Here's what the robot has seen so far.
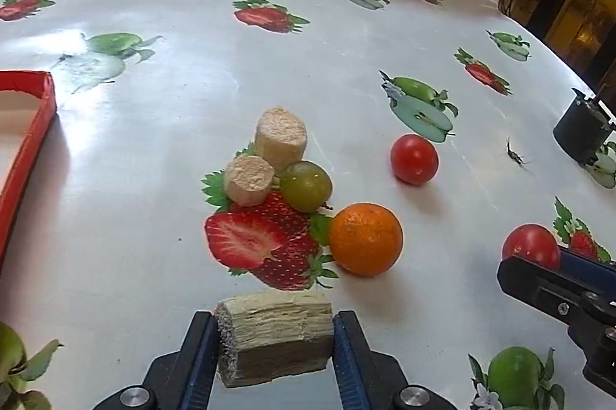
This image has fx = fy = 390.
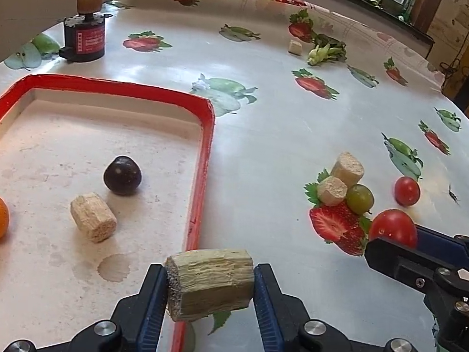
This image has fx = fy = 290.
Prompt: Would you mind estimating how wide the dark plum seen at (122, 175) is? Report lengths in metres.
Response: roughly 0.026 m

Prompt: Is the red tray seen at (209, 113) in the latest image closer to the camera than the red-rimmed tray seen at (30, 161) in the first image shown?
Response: no

